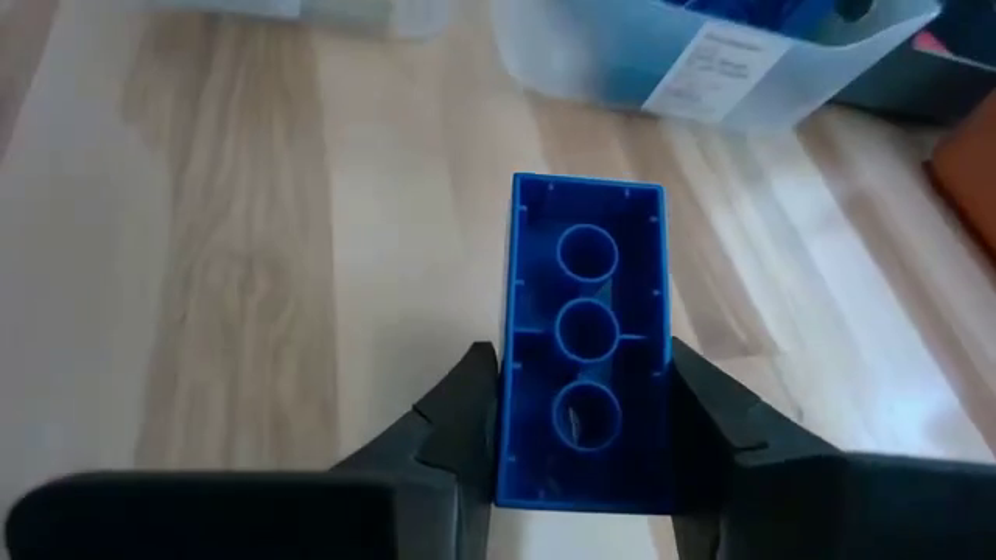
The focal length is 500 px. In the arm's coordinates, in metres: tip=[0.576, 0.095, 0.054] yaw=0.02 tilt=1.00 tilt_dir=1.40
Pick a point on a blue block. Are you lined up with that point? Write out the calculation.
Blue block: pixel (584, 366)
Spot straight below the gripper: (555, 367)
Offset right in the image ≈ 0.000 m
Offset up in the image ≈ -0.007 m
Image right, in the arm's axes = (cos(yaw), sin(yaw)) = (cos(0.02), sin(0.02)) = (1.000, 0.020)
Image up, in the arm's axes = (-sin(yaw), cos(yaw)) = (-0.020, 1.000)
Move = offset right × image right + offset up × image up = 0.000 × (1.000, 0.020) + (-0.007) × (-0.020, 1.000) = (0.000, -0.007) m
Target = tip + move = (0.576, 0.095) + (0.000, -0.007) = (0.576, 0.088) m
Length of the move = √(0.000² + (-0.007)²) = 0.007 m
Lined up (within 0.02 m)? 0.007 < 0.02, so yes
